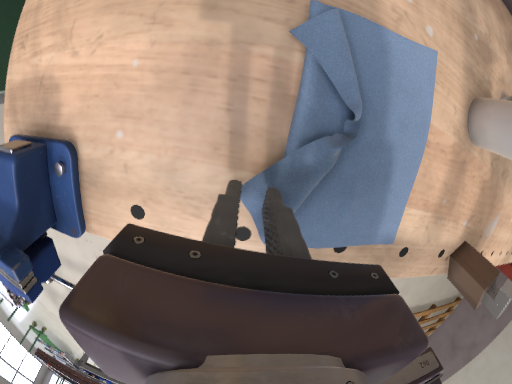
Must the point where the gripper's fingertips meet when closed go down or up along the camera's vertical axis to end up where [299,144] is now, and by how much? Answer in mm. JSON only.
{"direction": "up", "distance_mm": 46}

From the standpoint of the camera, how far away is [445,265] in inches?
11.06

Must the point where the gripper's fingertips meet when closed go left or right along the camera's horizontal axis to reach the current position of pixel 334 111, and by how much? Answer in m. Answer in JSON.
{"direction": "right", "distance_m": 0.076}

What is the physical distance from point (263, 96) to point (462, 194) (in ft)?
1.118

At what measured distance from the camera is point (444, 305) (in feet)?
6.061

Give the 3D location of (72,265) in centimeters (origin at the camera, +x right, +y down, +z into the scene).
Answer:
(-171.4, 68.7, 134.8)

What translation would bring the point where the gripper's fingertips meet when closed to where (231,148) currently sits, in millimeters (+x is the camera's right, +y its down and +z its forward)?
(-19, -43, 2)

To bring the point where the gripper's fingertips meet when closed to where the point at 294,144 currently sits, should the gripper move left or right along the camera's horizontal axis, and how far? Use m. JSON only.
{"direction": "right", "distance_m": 0.037}

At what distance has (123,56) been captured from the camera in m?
0.146

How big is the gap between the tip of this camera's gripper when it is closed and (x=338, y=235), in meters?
0.118

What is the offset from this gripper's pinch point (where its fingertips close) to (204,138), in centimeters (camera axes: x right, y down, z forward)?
(-4.3, -5.2, -0.3)

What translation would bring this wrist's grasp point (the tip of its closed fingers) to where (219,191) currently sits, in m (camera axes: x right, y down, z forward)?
(-0.032, -0.004, 0.017)

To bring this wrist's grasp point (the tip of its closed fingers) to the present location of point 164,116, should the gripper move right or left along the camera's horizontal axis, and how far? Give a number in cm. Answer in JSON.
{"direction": "left", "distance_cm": 8.1}

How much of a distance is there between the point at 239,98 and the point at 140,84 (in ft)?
0.318

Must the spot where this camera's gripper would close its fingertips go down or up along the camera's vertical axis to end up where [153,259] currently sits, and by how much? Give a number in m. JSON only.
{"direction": "down", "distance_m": 0.017}

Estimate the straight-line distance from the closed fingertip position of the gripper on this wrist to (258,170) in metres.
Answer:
0.027

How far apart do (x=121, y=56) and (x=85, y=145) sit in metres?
0.103

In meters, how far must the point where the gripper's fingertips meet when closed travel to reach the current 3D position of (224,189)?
0.032

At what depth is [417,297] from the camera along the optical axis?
173.8 centimetres

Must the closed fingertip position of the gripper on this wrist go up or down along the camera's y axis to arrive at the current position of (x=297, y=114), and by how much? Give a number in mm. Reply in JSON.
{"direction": "up", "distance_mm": 71}
